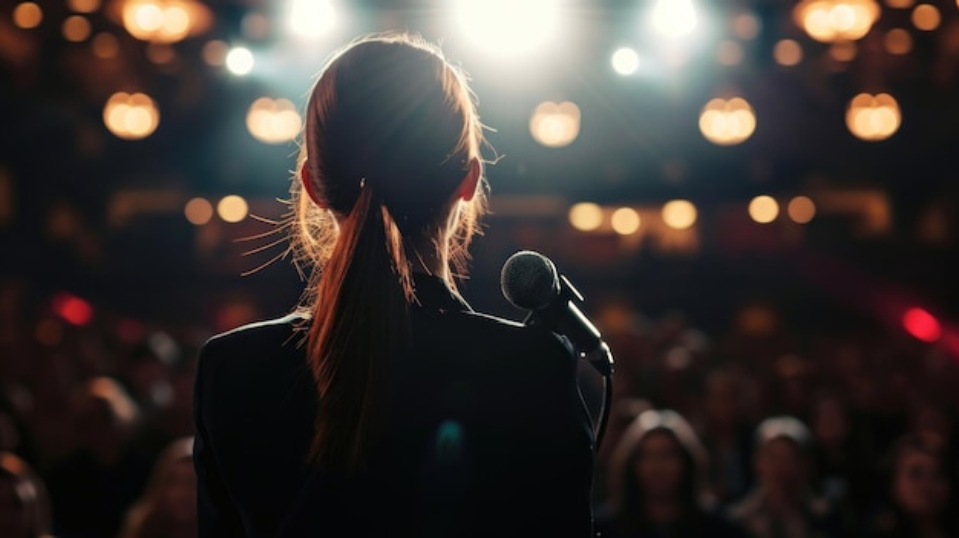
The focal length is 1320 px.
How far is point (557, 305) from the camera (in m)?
1.735
